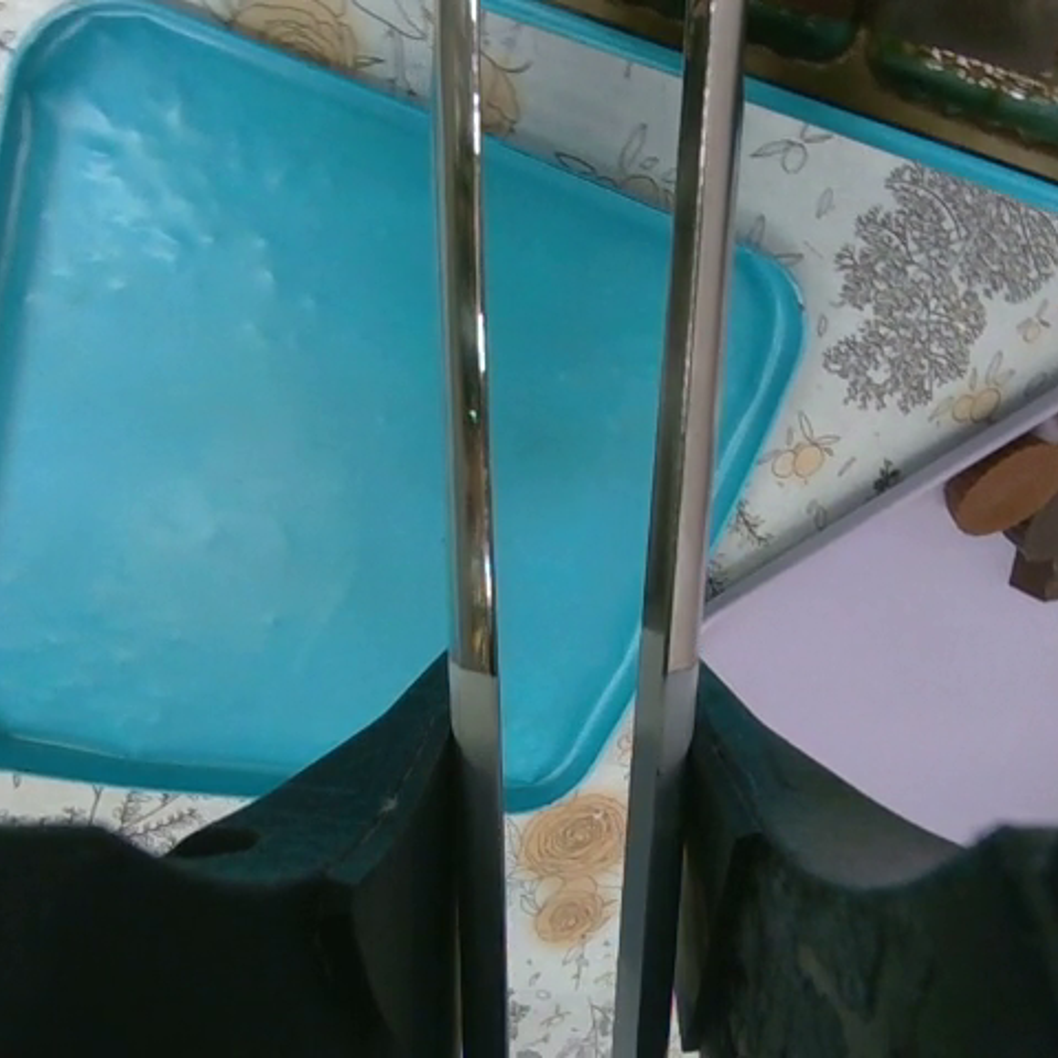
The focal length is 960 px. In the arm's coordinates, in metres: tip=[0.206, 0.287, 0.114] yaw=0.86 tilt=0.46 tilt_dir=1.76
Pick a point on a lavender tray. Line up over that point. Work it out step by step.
Lavender tray: at (922, 677)
Going straight down, the gripper lands at: (453, 412)
Error right in the image ≈ 0.159 m
Error up in the image ≈ -0.123 m
Image right, in the arm's axes = (cos(yaw), sin(yaw)) = (cos(0.86), sin(0.86)) = (0.652, 0.758)
Image up, in the arm's axes = (-sin(yaw), cos(yaw)) = (-0.758, 0.652)
Move = error right × image right + error up × image up = 0.159 × (0.652, 0.758) + (-0.123) × (-0.758, 0.652) = (0.197, 0.040) m
Goal = tip + move = (0.206, 0.287) + (0.197, 0.040) = (0.403, 0.327) m
Length of the move = √(0.197² + 0.040²) = 0.201 m
Lined up to begin with (within 0.02 m)? 0.201 ≥ 0.02, so no
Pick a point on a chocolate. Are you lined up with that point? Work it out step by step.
Chocolate: at (999, 490)
Going straight down, the gripper lands at: (453, 412)
Error right in the image ≈ 0.158 m
Error up in the image ≈ -0.039 m
Image right, in the arm's axes = (cos(yaw), sin(yaw)) = (cos(0.86), sin(0.86)) = (0.652, 0.758)
Image up, in the arm's axes = (-sin(yaw), cos(yaw)) = (-0.758, 0.652)
Move = error right × image right + error up × image up = 0.158 × (0.652, 0.758) + (-0.039) × (-0.758, 0.652) = (0.133, 0.094) m
Goal = tip + move = (0.206, 0.287) + (0.133, 0.094) = (0.339, 0.381) m
Length of the move = √(0.133² + 0.094²) = 0.163 m
Lined up (within 0.02 m)? 0.163 ≥ 0.02, so no
